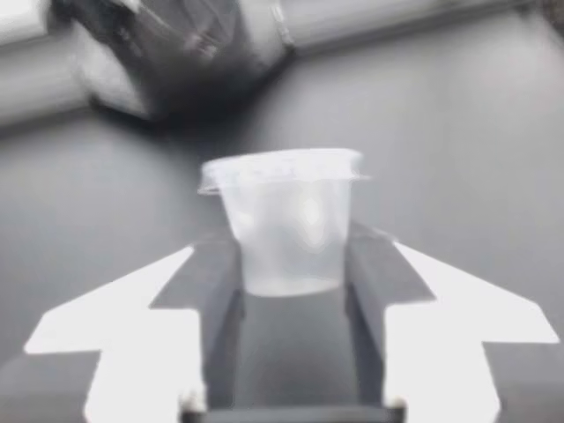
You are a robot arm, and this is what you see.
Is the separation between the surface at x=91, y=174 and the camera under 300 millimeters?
No
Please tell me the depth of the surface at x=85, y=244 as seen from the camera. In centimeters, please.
41.2 centimeters.
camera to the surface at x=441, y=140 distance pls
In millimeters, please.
Close to 424 millimeters.
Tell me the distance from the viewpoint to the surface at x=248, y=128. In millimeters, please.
474 millimeters from the camera.
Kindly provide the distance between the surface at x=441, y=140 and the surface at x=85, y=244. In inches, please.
Approximately 10.8 inches.
